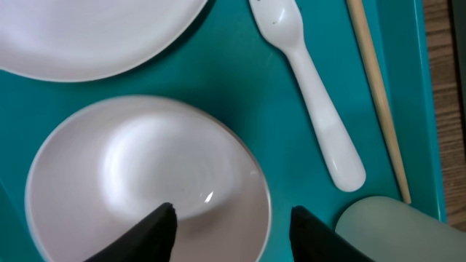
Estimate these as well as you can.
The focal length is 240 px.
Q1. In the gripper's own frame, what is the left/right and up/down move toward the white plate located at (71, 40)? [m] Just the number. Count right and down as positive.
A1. (-0.097, -0.060)

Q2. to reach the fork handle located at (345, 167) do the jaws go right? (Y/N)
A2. Y

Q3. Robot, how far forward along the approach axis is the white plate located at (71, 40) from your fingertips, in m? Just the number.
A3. 0.081

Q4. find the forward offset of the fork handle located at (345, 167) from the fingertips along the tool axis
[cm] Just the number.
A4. 6.0

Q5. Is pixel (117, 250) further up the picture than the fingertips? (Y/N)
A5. N

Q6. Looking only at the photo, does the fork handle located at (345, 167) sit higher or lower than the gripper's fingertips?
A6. higher

